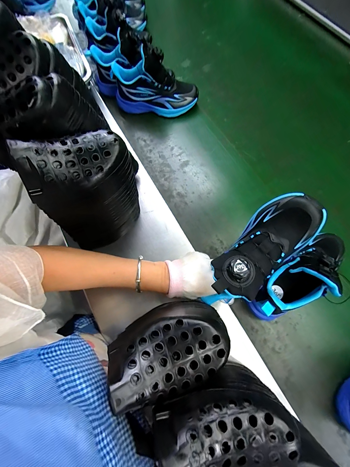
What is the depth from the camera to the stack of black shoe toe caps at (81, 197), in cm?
36.0
